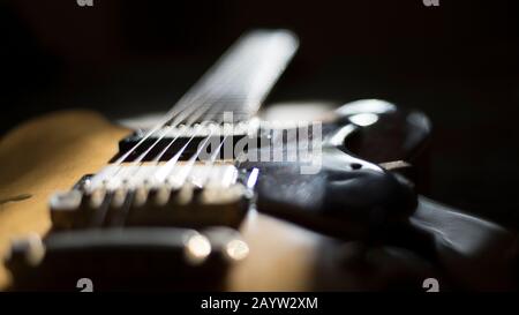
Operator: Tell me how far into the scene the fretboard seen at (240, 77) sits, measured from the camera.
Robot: roughly 51.6cm
